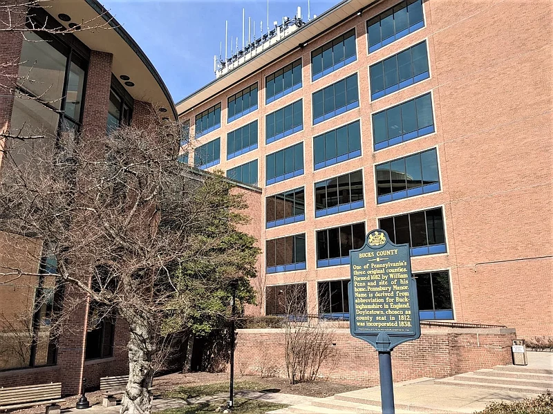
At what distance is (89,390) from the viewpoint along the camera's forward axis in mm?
15773

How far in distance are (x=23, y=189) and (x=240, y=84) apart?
107 ft

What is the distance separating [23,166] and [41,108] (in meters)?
2.39

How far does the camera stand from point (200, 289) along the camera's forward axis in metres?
17.8

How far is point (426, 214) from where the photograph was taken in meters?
26.2

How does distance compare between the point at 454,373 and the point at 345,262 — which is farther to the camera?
the point at 345,262

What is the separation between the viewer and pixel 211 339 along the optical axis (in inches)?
946

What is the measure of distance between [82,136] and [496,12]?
77.0 feet

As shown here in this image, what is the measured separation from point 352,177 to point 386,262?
2304 centimetres

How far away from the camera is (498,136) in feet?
78.2

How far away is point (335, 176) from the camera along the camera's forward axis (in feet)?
104

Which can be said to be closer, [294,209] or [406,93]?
[406,93]

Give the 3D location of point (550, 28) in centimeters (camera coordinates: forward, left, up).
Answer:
(2297, -1440, 937)

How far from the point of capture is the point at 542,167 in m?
22.0

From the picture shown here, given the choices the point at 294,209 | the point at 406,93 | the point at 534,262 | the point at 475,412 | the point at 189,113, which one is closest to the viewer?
the point at 475,412

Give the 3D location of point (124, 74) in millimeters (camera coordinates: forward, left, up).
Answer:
(19266, 6718, 5819)

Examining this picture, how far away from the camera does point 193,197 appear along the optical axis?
720 inches

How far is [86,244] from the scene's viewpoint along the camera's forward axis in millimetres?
11219

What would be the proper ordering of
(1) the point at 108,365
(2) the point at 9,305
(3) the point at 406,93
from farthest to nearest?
(3) the point at 406,93
(1) the point at 108,365
(2) the point at 9,305

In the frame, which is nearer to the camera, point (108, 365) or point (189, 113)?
point (108, 365)

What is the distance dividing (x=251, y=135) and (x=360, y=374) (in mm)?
26503

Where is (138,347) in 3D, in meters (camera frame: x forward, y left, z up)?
(9.63, 3.04, -3.09)

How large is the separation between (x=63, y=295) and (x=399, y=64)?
81.5 feet
